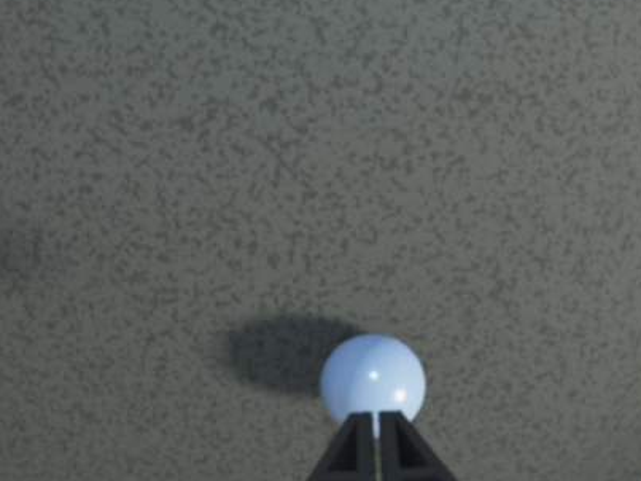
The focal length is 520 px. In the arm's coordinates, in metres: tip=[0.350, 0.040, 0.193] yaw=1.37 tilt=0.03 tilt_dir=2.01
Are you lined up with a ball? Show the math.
Ball: pixel (371, 378)
Spot straight below the gripper: (362, 282)
Error right in the image ≈ 0.000 m
Error up in the image ≈ -0.022 m
Image right, in the arm's axes = (cos(yaw), sin(yaw)) = (cos(1.37), sin(1.37)) = (0.199, 0.980)
Image up, in the arm's axes = (-sin(yaw), cos(yaw)) = (-0.980, 0.199)
Move = error right · image right + error up · image up = 0.000 · (0.199, 0.980) + (-0.022) · (-0.980, 0.199) = (0.022, -0.004) m
Target = tip + move = (0.350, 0.040) + (0.022, -0.004) = (0.372, 0.036) m
Length of the move = √(0.022² + (-0.004)²) = 0.022 m
Lined up (within 0.02 m)? 0.022 ≥ 0.02, so no
